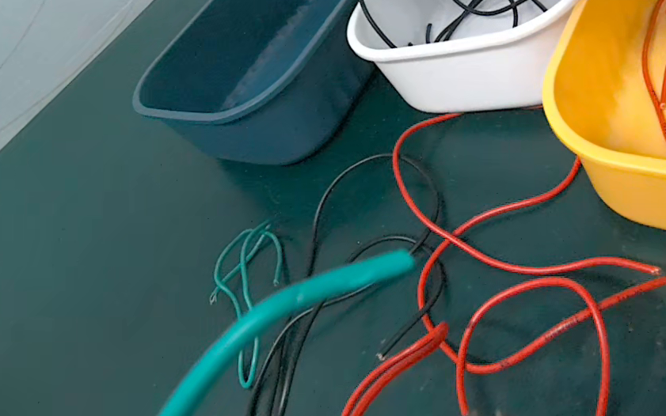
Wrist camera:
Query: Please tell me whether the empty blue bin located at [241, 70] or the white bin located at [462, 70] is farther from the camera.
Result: the empty blue bin
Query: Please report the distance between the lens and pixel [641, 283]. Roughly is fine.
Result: 0.22 m
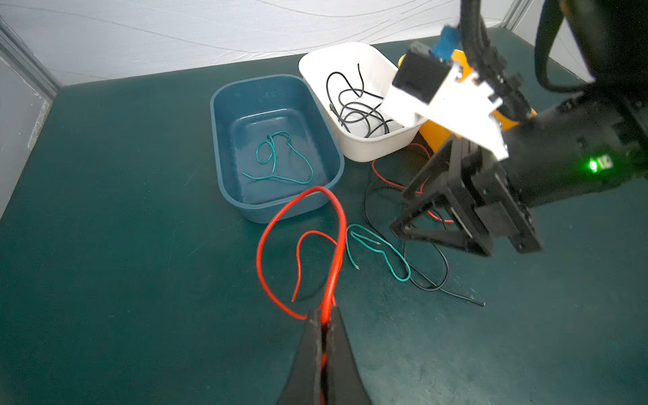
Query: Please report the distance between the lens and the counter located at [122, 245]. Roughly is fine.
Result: 0.30 m
